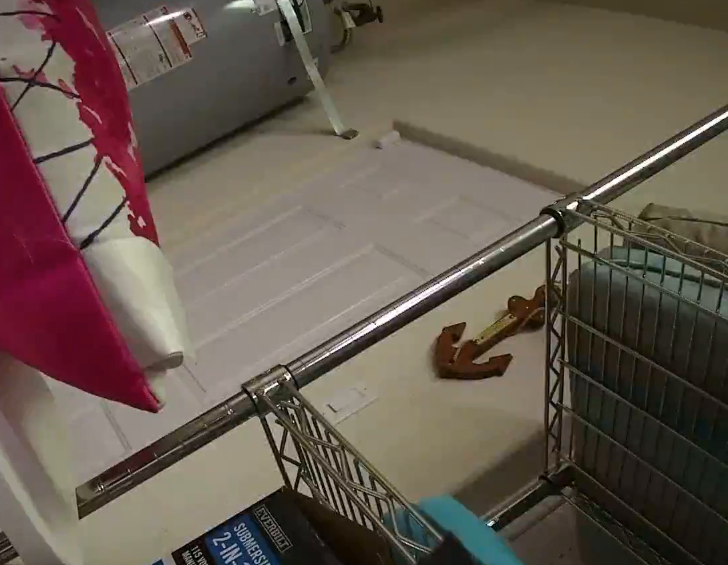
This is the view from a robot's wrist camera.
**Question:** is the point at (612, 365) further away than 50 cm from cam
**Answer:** yes

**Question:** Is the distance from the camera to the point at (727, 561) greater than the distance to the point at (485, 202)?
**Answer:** no

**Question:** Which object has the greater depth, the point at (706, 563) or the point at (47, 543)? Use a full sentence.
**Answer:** Looking at the point at (706, 563) and the point at (47, 543), the one further back is the point at (706, 563).

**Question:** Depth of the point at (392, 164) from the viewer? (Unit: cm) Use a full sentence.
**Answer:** Along the camera's viewing axis, the point at (392, 164) is 209.0 cm out.

